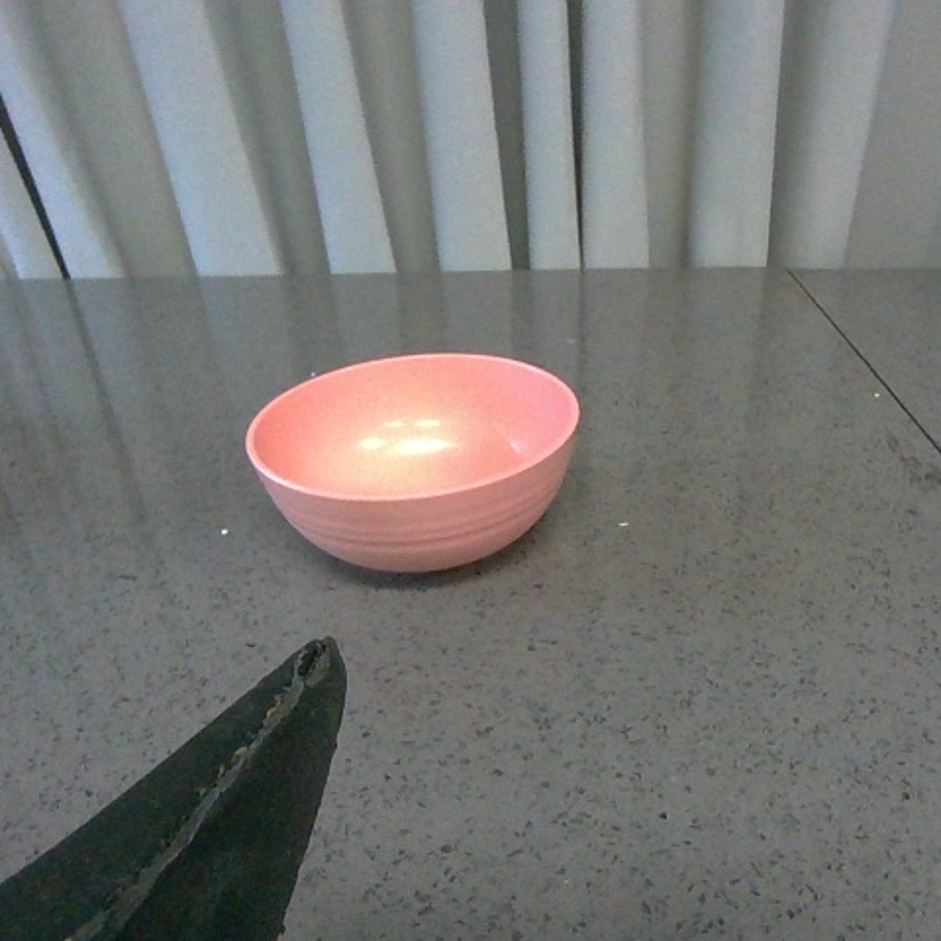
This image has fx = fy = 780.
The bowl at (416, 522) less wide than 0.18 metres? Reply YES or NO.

YES

